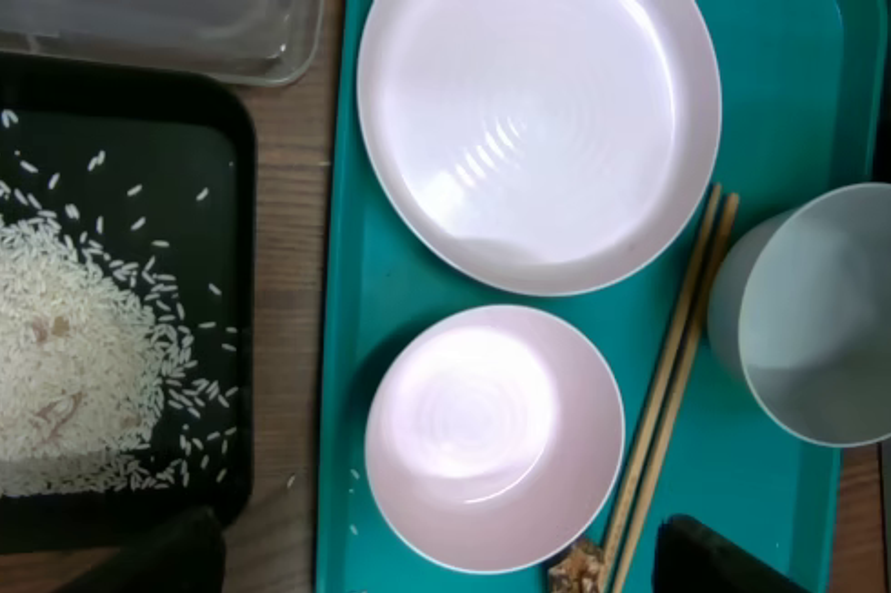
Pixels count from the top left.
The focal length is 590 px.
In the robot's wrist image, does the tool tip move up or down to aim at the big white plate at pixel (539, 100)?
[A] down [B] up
B
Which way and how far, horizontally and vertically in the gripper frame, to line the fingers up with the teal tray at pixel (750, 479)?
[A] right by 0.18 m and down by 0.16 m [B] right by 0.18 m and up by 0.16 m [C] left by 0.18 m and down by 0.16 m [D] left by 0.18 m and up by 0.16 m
A
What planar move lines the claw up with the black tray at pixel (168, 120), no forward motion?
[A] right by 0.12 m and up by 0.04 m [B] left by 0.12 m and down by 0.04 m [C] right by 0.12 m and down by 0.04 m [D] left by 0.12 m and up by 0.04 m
D
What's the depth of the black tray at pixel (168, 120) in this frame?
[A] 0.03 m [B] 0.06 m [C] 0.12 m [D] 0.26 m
D
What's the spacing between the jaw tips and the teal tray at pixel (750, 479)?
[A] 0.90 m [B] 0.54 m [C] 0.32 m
C
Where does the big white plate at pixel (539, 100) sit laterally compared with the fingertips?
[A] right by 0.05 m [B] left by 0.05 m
A
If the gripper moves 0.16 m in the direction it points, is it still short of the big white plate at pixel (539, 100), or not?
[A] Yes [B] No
A
